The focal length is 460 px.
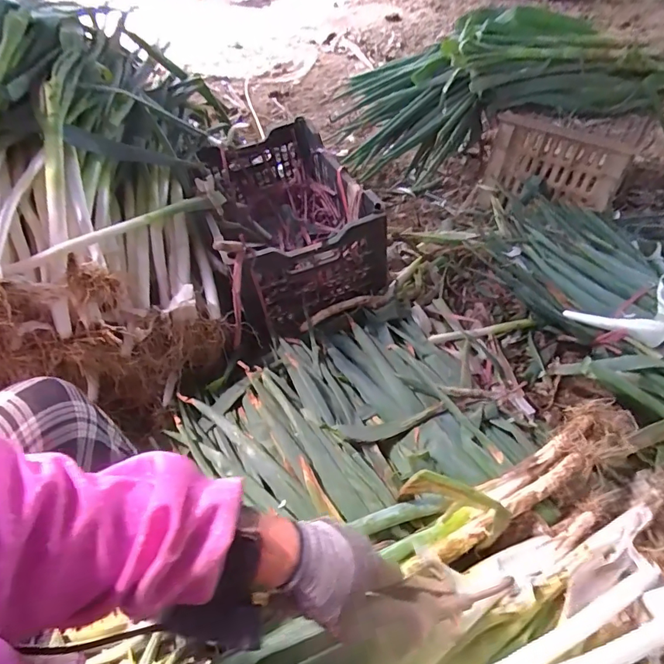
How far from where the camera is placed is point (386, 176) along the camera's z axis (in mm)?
1482

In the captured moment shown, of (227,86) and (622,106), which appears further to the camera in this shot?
(227,86)

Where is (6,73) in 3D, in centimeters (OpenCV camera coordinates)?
(-55.1, -43.8, 79.0)

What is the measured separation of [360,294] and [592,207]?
663 millimetres

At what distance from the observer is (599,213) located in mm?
1181

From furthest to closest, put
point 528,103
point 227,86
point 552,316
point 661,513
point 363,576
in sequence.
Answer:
point 227,86, point 528,103, point 552,316, point 661,513, point 363,576

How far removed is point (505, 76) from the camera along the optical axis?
3.653 feet

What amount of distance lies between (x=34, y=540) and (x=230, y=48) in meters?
2.279

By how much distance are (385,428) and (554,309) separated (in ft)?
1.632

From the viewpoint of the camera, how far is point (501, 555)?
1.895 ft

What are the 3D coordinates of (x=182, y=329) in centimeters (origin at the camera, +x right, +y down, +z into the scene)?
(-27.7, -0.4, 85.7)

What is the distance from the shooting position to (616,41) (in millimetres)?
1056

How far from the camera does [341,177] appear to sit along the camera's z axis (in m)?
1.049

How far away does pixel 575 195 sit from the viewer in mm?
1187

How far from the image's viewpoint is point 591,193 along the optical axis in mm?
1155

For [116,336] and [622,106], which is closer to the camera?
[116,336]

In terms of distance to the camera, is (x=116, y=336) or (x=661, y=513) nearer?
(x=661, y=513)

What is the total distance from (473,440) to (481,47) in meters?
0.939

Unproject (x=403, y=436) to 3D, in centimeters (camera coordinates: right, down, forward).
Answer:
(12.3, 17.9, 78.3)

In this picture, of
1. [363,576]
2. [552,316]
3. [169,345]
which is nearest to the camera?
[363,576]

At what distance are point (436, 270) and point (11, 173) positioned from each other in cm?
86.3

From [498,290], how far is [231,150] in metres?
0.705

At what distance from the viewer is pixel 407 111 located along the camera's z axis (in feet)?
4.154
